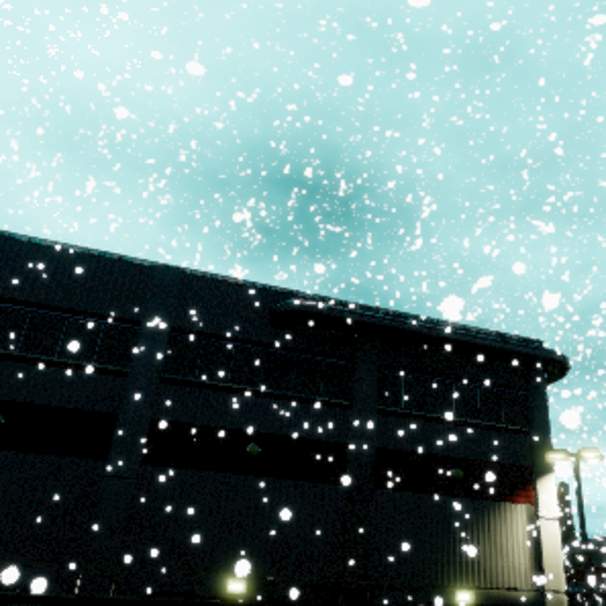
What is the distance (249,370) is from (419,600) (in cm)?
995

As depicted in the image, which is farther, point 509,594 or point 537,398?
point 537,398

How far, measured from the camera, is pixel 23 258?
2422 centimetres

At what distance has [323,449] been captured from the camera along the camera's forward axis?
2454 centimetres

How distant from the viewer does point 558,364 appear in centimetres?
2736

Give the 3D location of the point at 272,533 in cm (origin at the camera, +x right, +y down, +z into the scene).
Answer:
(-70, 684, 2079)

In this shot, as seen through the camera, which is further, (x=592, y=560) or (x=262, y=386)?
(x=592, y=560)

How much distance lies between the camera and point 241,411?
24.3 metres

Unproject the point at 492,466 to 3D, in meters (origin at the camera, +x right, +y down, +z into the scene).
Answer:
(7.74, 6.53, 26.12)

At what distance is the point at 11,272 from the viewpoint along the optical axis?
78.5 feet

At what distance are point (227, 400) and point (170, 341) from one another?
116 inches

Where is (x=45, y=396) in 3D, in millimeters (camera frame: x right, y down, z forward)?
(-7925, 2893, 22781)

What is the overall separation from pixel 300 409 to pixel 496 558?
922 centimetres

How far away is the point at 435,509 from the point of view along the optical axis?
2484 cm

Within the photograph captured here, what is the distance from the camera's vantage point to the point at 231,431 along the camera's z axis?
941 inches

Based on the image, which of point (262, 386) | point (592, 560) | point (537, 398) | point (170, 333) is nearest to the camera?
point (262, 386)

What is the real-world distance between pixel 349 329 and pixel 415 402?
4.14 meters

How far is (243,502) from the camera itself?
76.0 ft

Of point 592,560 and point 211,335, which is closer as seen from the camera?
point 211,335

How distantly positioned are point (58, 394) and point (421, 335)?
1292 cm

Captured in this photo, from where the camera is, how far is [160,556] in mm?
21974

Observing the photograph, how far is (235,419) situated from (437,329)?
28.0 feet

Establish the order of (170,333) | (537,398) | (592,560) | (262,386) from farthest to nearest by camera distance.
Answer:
(592,560) → (537,398) → (170,333) → (262,386)
